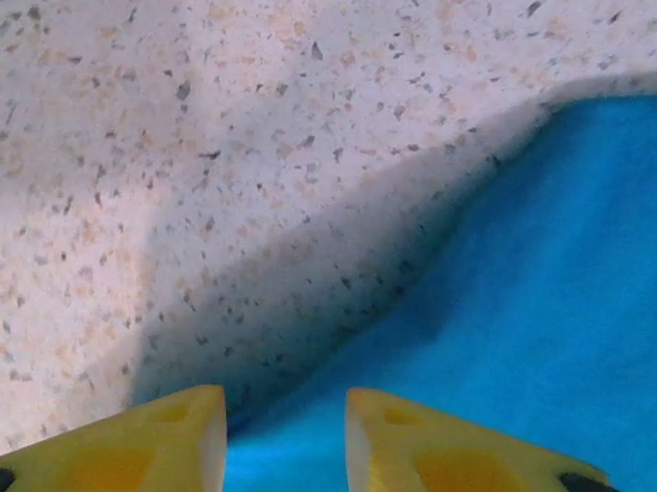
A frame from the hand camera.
the shirt at (586,288) distance (gripper tips)	10.3 centimeters.
